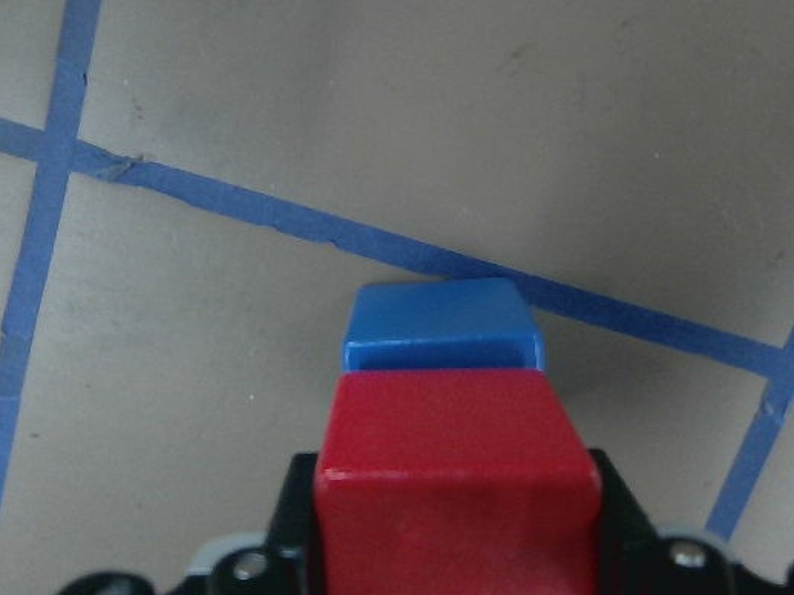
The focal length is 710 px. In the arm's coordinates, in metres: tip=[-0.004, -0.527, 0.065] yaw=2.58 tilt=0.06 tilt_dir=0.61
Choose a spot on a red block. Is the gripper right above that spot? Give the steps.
Red block: pixel (460, 489)
Spot straight below the gripper: (448, 494)
Offset right in the picture: about 0.000 m
Offset up in the picture: about 0.018 m
Picture right, in the arm's axes = (cos(yaw), sin(yaw)) = (cos(2.58), sin(2.58)) = (-0.846, 0.533)
Picture up, in the arm's axes = (-sin(yaw), cos(yaw)) = (-0.533, -0.846)
Move = offset right * picture right + offset up * picture up = 0.000 * (-0.846, 0.533) + 0.018 * (-0.533, -0.846) = (-0.010, -0.015) m
Goal = tip + move = (-0.004, -0.527) + (-0.010, -0.015) = (-0.014, -0.542) m
Length of the move = sqrt((-0.010)^2 + (-0.015)^2) = 0.018 m
Lined up (within 0.02 m)? 0.018 < 0.02, so yes
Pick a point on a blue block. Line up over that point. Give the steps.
Blue block: pixel (463, 324)
Spot straight below the gripper: (448, 494)
Offset right in the picture: about 0.005 m
Offset up in the picture: about 0.033 m
Picture right, in the arm's axes = (cos(yaw), sin(yaw)) = (cos(2.58), sin(2.58)) = (-0.846, 0.533)
Picture up, in the arm's axes = (-sin(yaw), cos(yaw)) = (-0.533, -0.846)
Move = offset right * picture right + offset up * picture up = 0.005 * (-0.846, 0.533) + 0.033 * (-0.533, -0.846) = (-0.022, -0.025) m
Goal = tip + move = (-0.004, -0.527) + (-0.022, -0.025) = (-0.026, -0.552) m
Length of the move = sqrt((-0.022)^2 + (-0.025)^2) = 0.033 m
Lined up before moving (within 0.02 m)? 0.033 >= 0.02, so no
